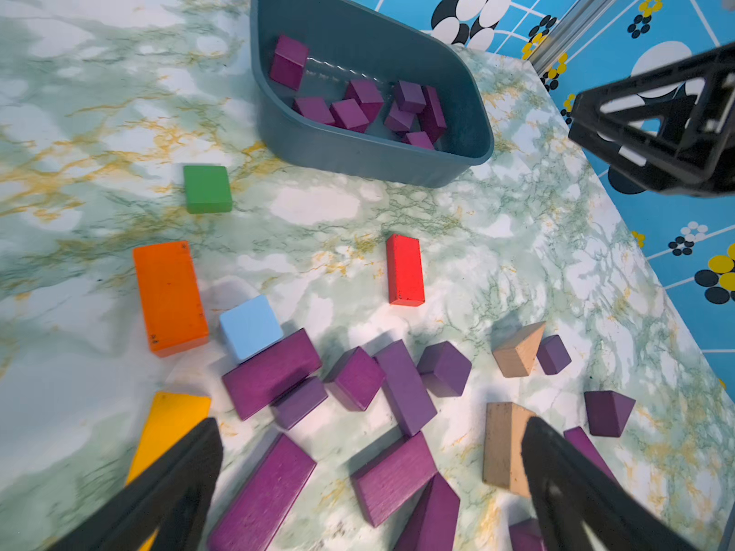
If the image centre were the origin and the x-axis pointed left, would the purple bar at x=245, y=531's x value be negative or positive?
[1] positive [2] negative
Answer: 1
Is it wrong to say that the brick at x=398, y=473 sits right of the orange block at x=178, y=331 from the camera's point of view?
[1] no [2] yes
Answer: 1
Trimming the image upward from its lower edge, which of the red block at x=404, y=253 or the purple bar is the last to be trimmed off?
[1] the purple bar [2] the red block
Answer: 2
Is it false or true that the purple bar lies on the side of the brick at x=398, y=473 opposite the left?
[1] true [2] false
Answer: 2
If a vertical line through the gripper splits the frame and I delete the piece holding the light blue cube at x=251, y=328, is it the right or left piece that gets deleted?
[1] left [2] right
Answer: 1
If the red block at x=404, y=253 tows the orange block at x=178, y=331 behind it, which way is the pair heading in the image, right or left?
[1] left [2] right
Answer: 2
